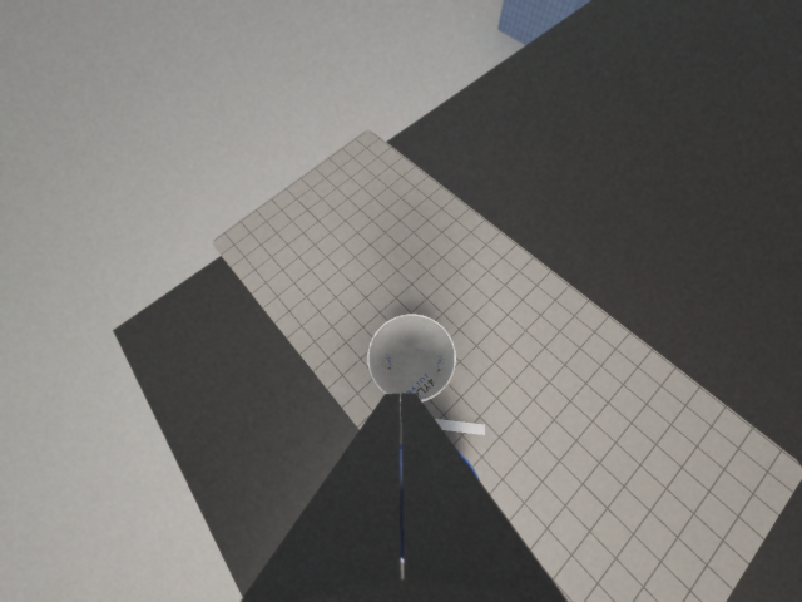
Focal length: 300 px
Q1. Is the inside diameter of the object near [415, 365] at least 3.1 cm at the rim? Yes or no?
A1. yes

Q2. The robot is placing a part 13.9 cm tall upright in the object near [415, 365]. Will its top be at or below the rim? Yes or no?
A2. no

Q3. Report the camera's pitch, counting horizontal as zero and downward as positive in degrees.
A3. 69°

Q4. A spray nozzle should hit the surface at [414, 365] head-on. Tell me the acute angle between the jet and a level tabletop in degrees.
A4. 90°

